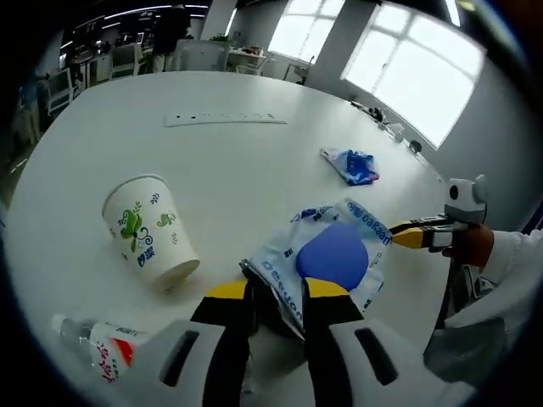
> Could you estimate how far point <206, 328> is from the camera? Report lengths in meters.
0.059
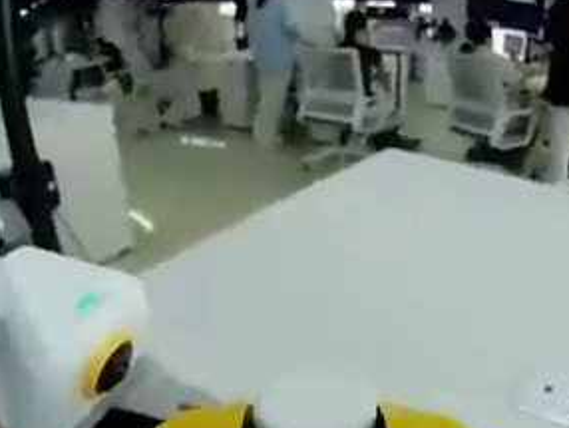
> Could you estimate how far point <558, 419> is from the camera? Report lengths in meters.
0.275
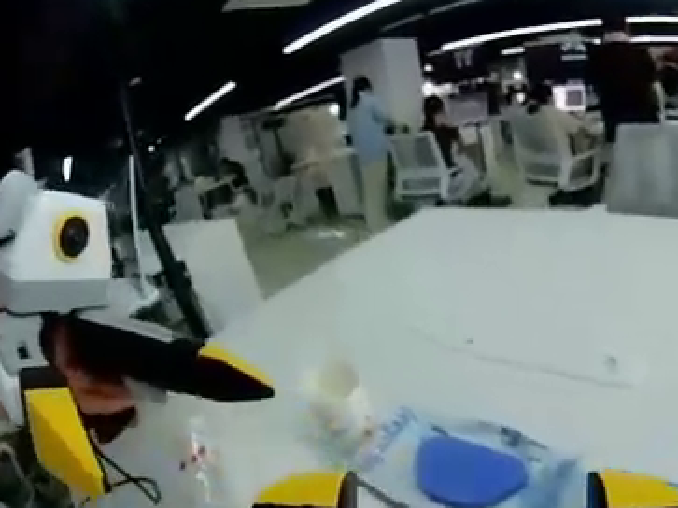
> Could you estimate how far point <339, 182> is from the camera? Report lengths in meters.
4.639
